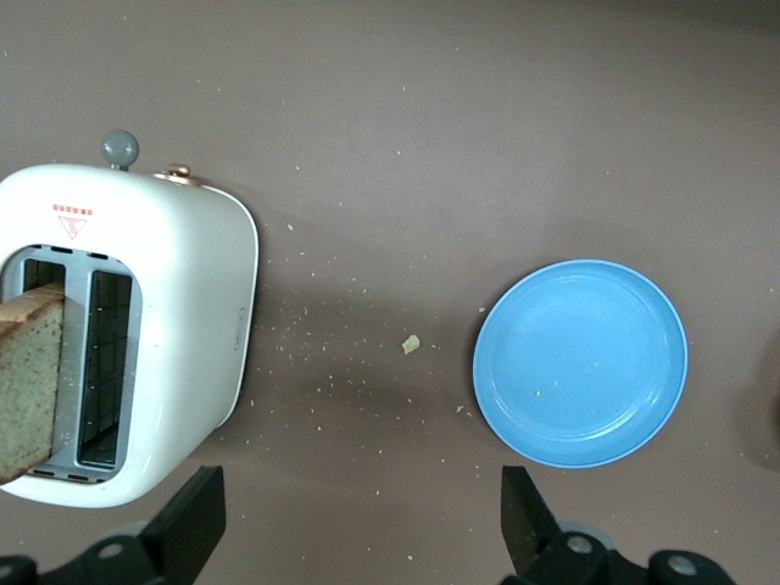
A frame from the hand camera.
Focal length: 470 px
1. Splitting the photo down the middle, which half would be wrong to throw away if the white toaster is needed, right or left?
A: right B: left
B
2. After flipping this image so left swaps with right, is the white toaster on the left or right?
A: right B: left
A
